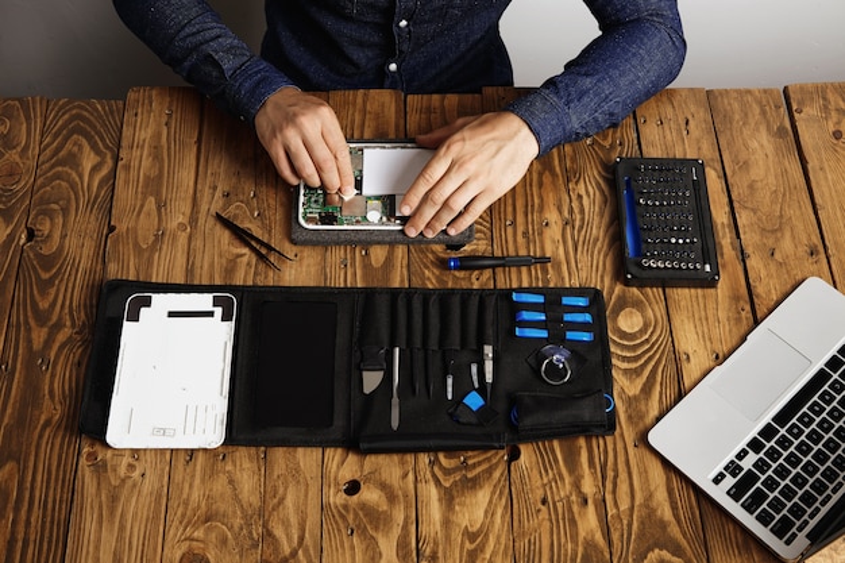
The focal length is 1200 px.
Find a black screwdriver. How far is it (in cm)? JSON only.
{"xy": [493, 262], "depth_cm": 139.2}
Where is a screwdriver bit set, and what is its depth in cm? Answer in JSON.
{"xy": [666, 222], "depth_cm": 141.1}
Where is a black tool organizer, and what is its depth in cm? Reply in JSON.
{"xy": [429, 342], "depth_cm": 135.3}
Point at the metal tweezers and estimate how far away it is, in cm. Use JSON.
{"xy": [253, 242], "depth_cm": 140.2}
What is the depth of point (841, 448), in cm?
129.4
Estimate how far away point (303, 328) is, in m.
1.351
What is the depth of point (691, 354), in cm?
136.7
